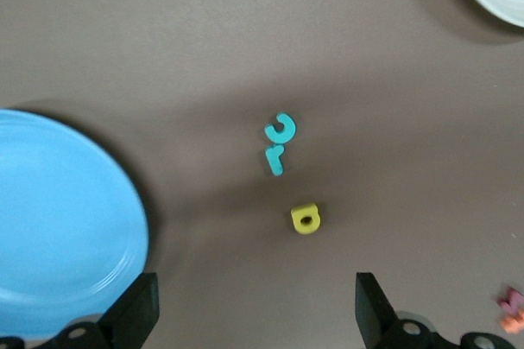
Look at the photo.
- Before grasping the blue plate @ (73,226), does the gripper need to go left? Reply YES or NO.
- YES.
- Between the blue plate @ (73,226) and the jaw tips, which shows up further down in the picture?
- The jaw tips.
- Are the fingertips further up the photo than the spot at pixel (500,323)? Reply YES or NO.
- YES.
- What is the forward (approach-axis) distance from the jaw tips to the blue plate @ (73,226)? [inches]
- Approximately 5 inches.
